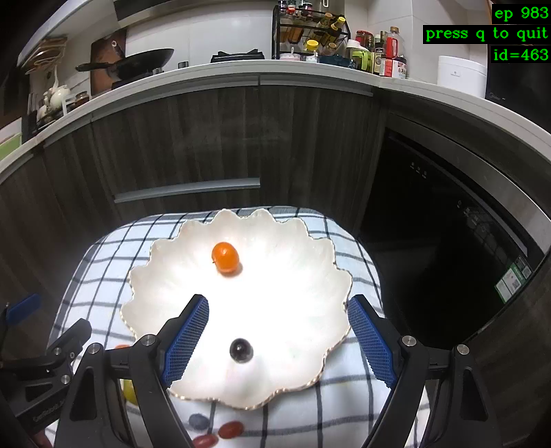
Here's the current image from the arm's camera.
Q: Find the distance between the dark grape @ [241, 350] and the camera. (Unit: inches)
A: 8.3in
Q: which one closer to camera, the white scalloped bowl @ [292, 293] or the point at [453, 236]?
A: the white scalloped bowl @ [292, 293]
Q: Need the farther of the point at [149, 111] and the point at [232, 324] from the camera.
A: the point at [149, 111]
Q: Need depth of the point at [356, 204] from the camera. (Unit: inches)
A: 31.8in
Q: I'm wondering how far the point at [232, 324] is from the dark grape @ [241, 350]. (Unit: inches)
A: 2.1in
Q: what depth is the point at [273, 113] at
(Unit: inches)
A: 21.7in
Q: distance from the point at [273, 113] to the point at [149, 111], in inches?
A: 15.3in
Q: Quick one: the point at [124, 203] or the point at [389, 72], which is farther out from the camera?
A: the point at [124, 203]
